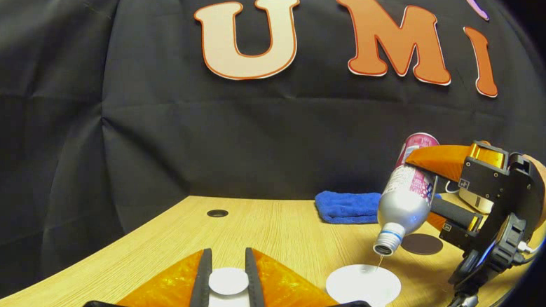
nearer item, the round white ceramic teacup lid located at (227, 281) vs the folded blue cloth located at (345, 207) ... The round white ceramic teacup lid.
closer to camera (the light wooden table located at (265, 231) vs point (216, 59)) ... The light wooden table located at (265, 231).
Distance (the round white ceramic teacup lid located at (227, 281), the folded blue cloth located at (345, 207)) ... 0.484 meters.
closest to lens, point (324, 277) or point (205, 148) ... Point (324, 277).
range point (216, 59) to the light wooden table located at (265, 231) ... 0.549 meters.
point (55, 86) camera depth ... 0.357 meters.
